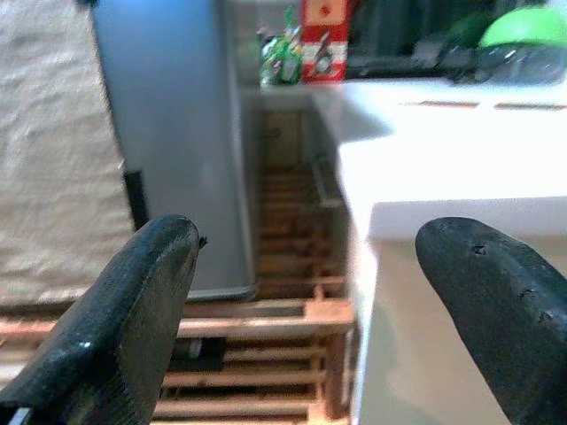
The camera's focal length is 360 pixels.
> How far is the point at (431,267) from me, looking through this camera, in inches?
Roughly 3.7 in from the viewpoint.
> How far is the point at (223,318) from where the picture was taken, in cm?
Roughly 35.8 cm from the viewpoint.
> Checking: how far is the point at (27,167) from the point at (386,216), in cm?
I'd say 29.8 cm.
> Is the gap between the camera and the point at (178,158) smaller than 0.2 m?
Nope
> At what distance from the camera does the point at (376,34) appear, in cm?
That's 112.0 cm.
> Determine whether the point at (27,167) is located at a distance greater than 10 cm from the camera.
Yep
